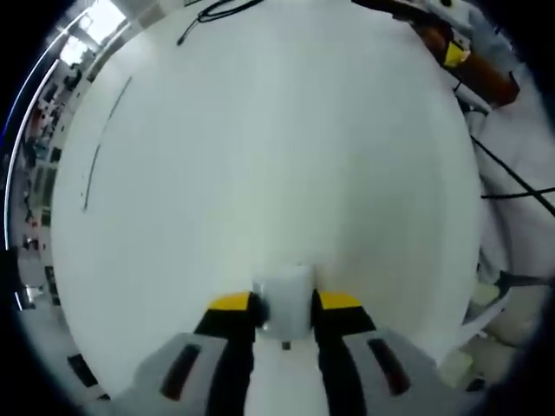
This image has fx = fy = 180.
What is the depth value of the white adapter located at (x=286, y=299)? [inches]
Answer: It's about 3.5 in away.
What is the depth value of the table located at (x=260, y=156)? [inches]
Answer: It's about 5.6 in away.
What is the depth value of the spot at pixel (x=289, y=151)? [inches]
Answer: It's about 5.5 in away.
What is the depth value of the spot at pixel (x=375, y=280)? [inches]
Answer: It's about 4.7 in away.
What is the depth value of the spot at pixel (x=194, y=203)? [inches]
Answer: It's about 5.8 in away.
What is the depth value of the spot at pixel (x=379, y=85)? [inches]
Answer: It's about 5.4 in away.
